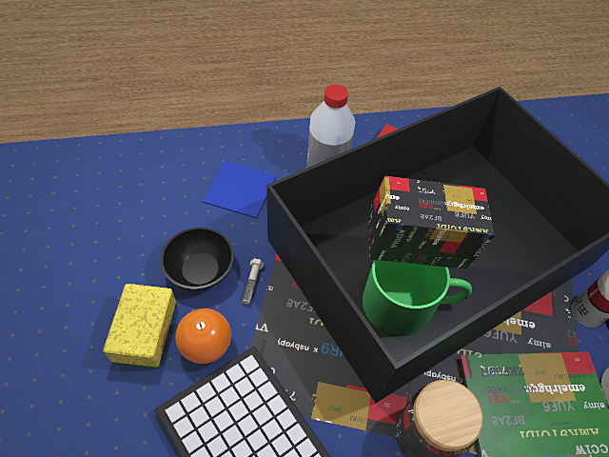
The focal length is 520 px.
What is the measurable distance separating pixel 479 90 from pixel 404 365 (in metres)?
1.616

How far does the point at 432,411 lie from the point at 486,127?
47.0 centimetres

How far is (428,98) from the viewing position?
1848 mm

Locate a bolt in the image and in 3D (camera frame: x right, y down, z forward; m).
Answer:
(252, 279), at (-0.066, 0.066, 0.664)

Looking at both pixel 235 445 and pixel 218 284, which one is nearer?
pixel 235 445

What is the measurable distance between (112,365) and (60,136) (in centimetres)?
126.4

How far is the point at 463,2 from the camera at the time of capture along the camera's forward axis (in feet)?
7.218

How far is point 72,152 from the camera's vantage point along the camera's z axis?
78.4cm

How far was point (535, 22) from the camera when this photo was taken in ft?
7.047

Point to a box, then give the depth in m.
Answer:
(428,223), 0.540 m

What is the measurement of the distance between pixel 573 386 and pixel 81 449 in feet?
1.853

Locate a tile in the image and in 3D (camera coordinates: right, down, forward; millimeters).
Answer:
(239, 189), at (-95, -56, 756)

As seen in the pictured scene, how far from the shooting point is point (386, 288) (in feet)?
2.204

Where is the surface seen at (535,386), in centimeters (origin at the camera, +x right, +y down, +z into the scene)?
(27.5, 18.8, 60.1)

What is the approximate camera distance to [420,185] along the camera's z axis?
56.8 centimetres

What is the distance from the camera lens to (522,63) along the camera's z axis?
1.991 m

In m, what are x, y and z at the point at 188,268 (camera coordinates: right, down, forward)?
(-0.151, 0.052, 0.678)

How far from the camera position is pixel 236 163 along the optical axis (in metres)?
0.789

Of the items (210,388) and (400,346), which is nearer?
(210,388)
